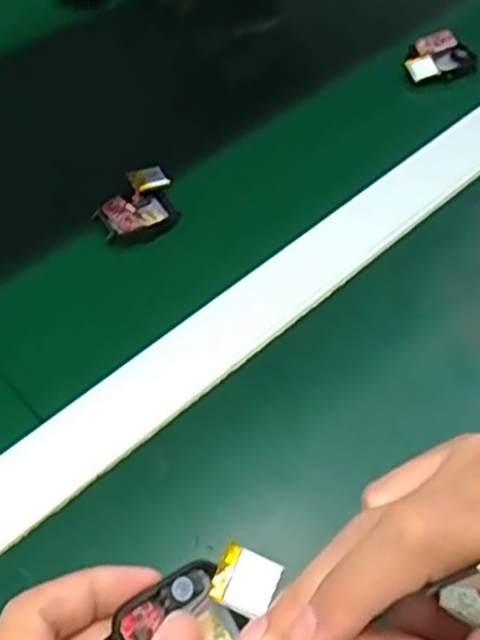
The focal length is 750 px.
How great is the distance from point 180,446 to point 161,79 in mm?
1456

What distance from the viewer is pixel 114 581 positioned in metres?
0.258

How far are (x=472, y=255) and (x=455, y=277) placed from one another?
0.070 ft

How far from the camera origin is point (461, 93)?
21.94 inches

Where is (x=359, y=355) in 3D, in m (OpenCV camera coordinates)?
(0.062, 0.018, 0.401)

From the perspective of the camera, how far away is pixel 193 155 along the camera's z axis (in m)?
1.861

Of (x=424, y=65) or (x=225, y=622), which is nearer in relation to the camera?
(x=225, y=622)

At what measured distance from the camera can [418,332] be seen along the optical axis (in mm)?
412

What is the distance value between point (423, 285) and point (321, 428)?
4.27 inches

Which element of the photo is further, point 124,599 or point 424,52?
point 424,52

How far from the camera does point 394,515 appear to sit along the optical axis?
21.0 cm

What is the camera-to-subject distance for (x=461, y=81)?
0.559 m

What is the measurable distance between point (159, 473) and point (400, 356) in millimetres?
141

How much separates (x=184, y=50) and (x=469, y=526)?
1.554m

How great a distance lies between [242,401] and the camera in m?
0.384

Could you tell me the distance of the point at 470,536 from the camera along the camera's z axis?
207 mm

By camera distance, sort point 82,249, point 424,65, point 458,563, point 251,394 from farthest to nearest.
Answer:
point 424,65 → point 82,249 → point 251,394 → point 458,563

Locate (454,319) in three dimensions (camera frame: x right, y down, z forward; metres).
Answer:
(0.115, -0.001, 0.419)

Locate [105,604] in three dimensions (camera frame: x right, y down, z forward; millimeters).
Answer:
(-45, 95, 255)

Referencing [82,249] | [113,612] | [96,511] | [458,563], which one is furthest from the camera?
[82,249]

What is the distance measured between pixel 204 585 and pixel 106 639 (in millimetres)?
38

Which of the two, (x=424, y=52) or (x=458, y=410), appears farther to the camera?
(x=424, y=52)

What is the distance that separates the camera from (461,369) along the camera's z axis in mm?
403
